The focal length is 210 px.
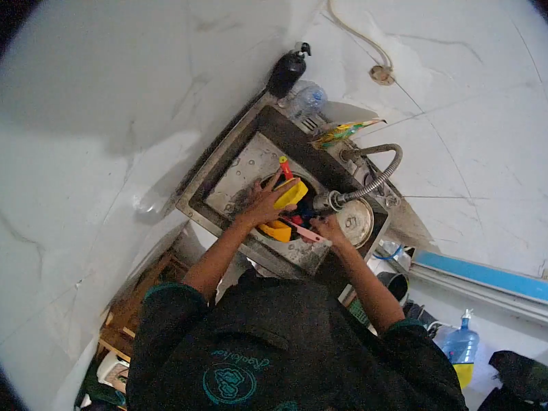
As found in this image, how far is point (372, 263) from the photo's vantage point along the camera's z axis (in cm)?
147.6

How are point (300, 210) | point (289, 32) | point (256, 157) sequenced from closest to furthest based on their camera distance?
point (289, 32) < point (300, 210) < point (256, 157)

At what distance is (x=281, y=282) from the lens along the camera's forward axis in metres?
0.537

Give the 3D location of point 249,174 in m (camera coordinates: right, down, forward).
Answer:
(-0.087, -0.107, 0.735)

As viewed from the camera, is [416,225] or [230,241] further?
[416,225]

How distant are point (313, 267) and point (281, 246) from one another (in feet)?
0.510

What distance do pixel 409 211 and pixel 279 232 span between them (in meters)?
0.568

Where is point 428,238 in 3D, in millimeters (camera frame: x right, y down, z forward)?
(728, 150, 794)

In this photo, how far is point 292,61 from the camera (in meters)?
0.413

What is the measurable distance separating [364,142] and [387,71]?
0.279 m

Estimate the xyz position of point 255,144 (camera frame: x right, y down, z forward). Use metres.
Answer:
(-0.067, -0.219, 0.729)

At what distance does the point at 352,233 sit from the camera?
638 millimetres

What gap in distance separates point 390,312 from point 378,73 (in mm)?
506

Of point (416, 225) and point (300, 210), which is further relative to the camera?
point (416, 225)

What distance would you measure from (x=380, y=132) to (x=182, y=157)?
49.1 cm

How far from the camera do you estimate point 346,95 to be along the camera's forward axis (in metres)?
0.457

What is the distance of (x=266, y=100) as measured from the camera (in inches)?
21.86

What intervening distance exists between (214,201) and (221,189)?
4.9cm

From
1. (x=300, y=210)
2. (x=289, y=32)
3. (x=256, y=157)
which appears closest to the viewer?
(x=289, y=32)

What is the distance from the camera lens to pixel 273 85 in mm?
520

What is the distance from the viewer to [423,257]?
4.514 feet

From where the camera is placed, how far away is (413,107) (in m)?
0.345
